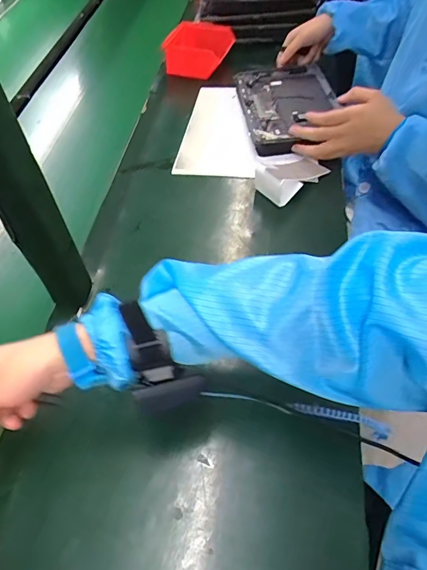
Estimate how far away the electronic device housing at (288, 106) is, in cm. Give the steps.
Endpoints: (238, 100), (336, 100)
Actual size ~ 19.3 cm
Size in the image = 336 - 238 = 98 px
Focal length ~ 410 px
Depth = focal length * actual size / size in the image = 410 * 19.3 / 98 = 80.7 cm
